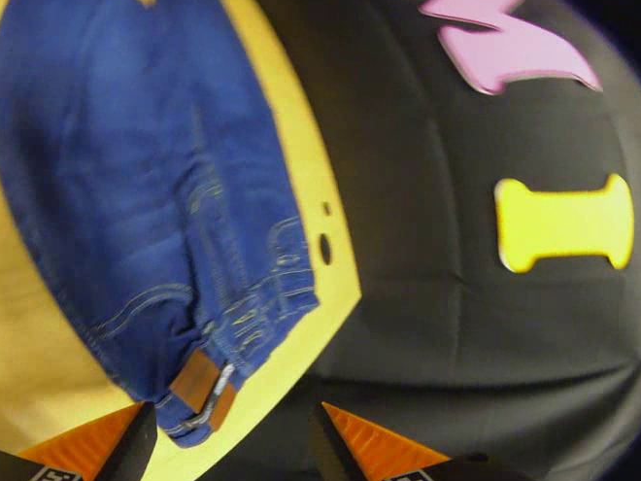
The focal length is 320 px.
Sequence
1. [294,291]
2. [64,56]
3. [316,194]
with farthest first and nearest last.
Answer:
[316,194]
[294,291]
[64,56]

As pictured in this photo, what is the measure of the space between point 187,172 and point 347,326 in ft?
1.980

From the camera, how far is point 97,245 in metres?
0.159

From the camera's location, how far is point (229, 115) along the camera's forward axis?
32.9cm

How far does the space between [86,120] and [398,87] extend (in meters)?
0.505

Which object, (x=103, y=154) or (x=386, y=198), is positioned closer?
(x=103, y=154)

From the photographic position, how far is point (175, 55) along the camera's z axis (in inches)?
9.97

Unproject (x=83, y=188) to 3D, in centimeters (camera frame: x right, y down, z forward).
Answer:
(-14.5, -4.2, 15.2)

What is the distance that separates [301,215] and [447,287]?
0.347 meters

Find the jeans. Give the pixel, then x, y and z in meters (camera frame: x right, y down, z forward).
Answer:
(202, 387), at (-0.090, 0.137, 0.215)

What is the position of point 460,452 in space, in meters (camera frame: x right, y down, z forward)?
(0.338, 0.461, 0.456)

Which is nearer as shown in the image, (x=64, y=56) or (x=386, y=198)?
(x=64, y=56)

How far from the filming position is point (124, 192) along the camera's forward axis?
0.185m

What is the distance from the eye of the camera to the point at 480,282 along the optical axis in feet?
1.802

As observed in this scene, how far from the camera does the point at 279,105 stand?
472 mm

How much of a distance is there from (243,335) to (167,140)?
0.214 meters

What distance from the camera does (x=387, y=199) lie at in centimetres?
58.9

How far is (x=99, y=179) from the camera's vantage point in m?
0.165
